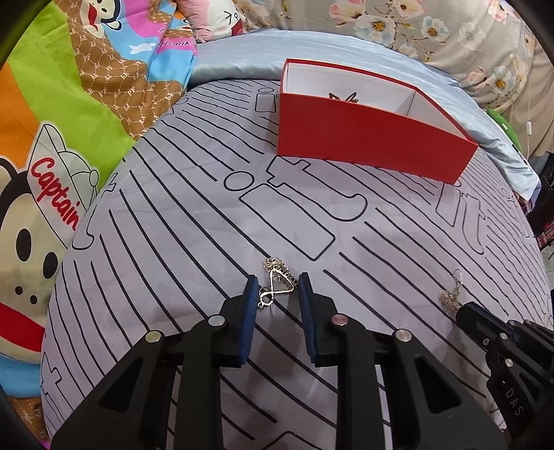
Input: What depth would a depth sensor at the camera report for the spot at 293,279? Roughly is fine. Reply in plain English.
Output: Along the camera's viewing axis, the spot at 293,279 is 0.13m out.
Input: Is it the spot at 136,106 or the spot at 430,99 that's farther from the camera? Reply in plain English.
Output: Between the spot at 136,106 and the spot at 430,99, the object deeper in the scene is the spot at 136,106.
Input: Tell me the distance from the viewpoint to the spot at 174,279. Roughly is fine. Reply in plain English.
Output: The camera sees the spot at 174,279 at a depth of 0.13m.
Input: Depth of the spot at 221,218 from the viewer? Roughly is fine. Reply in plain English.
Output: The depth of the spot at 221,218 is 0.16m.
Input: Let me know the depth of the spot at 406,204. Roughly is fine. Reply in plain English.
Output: Judging by eye, the spot at 406,204 is 0.17m from the camera.
